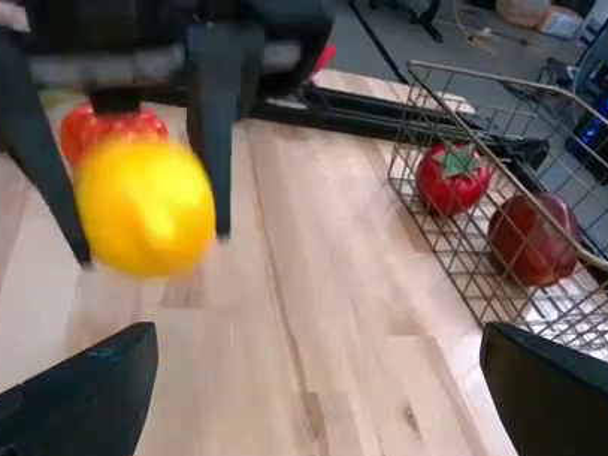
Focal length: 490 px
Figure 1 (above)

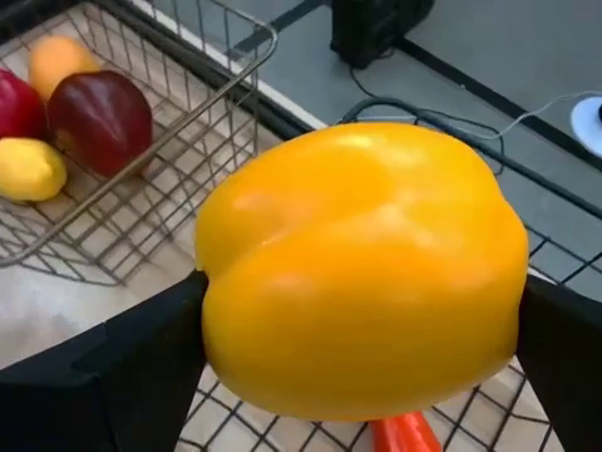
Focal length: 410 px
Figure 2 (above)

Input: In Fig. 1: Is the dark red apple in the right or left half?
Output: right
